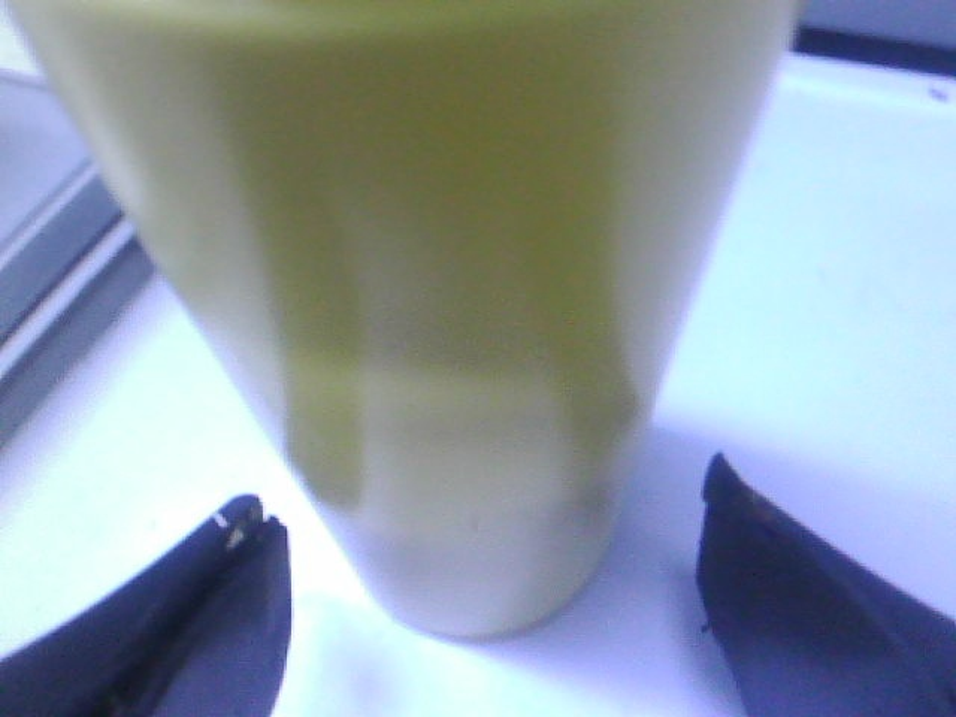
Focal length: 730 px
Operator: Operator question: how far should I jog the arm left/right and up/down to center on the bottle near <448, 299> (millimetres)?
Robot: Roughly 5 millimeters to the left and 52 millimeters up.
